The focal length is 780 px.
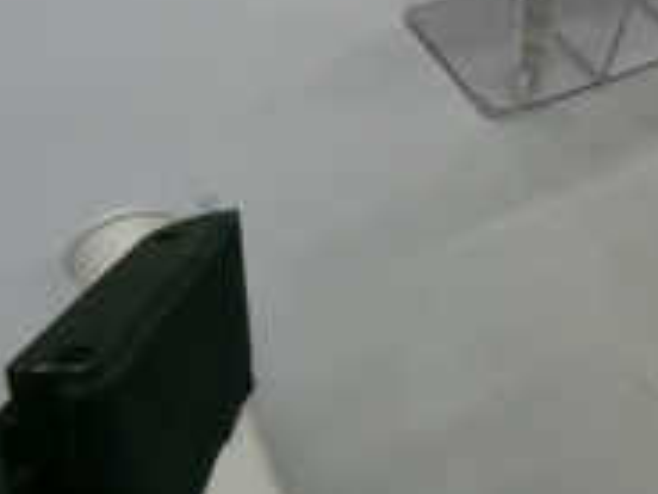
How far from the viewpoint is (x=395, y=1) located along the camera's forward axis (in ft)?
0.86

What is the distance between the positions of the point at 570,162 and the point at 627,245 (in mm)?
32

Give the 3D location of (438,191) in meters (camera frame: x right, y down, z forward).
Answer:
(0.031, -0.015, 0.213)

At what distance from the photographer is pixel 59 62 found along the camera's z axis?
243mm

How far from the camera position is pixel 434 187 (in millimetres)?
213

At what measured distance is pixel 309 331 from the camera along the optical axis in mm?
187

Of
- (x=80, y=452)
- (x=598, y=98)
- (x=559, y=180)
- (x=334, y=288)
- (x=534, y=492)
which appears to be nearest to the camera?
(x=80, y=452)

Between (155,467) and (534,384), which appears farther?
(534,384)

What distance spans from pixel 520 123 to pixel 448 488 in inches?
4.49

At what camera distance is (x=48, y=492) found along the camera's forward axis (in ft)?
0.23

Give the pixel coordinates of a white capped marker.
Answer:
(223, 485)

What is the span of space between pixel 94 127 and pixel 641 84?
168 mm

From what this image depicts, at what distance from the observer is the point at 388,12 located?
260mm

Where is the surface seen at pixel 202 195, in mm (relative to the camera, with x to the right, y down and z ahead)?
(-32, -14, 212)

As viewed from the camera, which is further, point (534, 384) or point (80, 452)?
point (534, 384)

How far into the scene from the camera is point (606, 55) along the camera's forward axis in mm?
226

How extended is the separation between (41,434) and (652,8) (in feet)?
0.69

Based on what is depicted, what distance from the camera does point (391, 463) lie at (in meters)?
0.17
